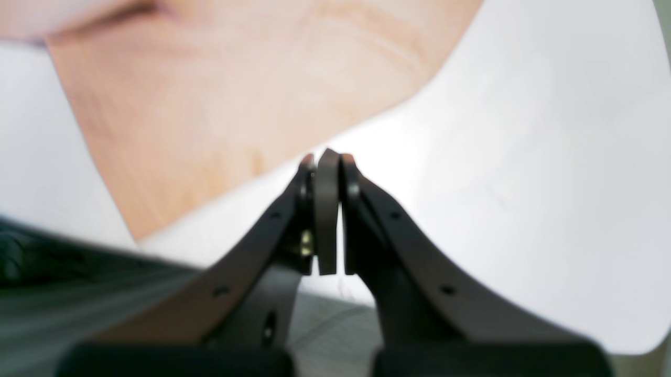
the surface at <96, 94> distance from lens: 21.2 centimetres
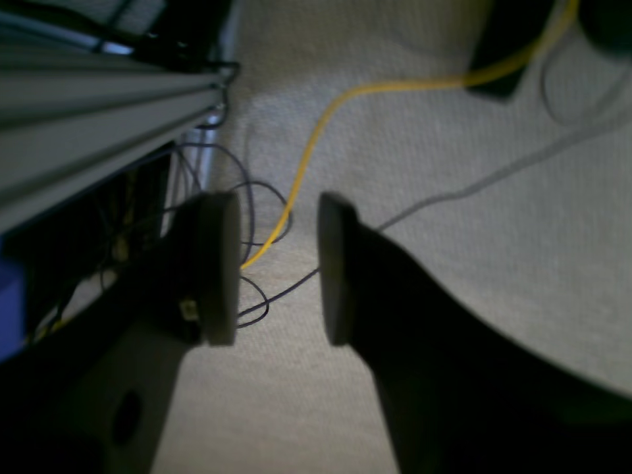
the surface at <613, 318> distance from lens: 83.7 centimetres
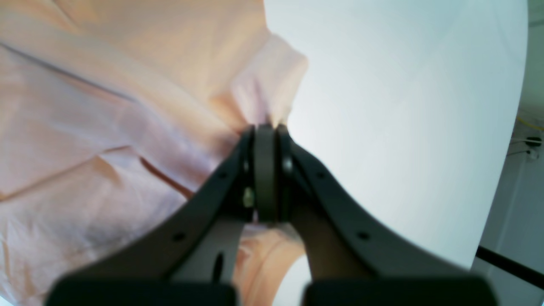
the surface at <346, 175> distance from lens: 24.4 centimetres
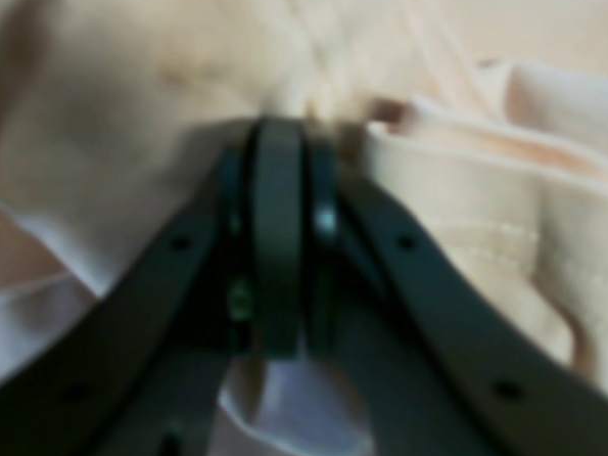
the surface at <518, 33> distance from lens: 14.0 centimetres
